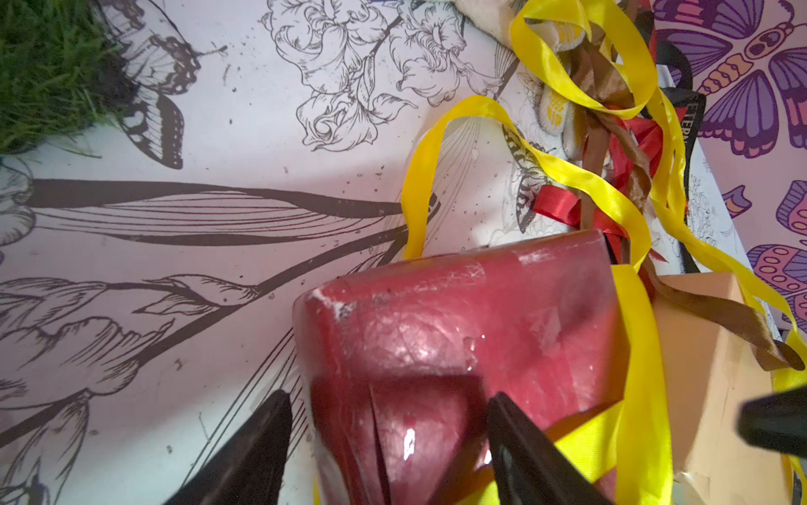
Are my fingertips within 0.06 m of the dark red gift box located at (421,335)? Yes.
